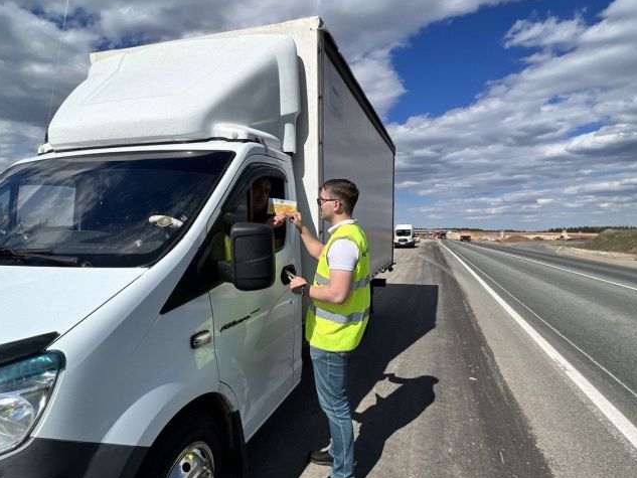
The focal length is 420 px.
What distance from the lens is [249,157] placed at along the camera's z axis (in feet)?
8.93

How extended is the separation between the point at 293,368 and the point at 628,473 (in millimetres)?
2541

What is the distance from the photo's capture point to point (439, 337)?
6.88 meters

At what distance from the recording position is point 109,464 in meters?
1.59

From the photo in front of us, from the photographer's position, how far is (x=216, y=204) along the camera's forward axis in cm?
232

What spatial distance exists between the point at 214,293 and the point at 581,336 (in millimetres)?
6882

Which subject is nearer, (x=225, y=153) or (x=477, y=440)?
(x=225, y=153)

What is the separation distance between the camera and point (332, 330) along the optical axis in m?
2.66

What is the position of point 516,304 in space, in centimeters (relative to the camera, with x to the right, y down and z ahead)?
(467, 154, 992)

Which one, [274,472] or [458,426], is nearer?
[274,472]

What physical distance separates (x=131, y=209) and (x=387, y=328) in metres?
5.99

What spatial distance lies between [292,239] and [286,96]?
1234 millimetres

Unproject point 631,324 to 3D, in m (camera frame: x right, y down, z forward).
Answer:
(5.81, 1.59, 7.77)

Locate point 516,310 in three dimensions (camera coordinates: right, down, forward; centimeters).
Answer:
(432, 155, 916)

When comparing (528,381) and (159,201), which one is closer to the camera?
(159,201)

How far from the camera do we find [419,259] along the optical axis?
25.9 m

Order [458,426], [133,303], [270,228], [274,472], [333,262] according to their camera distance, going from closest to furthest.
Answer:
[133,303] < [270,228] < [333,262] < [274,472] < [458,426]

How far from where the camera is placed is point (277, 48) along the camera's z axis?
3557 mm

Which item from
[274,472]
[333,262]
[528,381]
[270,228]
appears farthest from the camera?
[528,381]

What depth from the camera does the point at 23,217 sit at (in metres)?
2.52

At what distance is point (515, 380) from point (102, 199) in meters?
4.66

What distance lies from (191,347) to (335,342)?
37.5 inches

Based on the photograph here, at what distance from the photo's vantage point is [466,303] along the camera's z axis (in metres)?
10.1
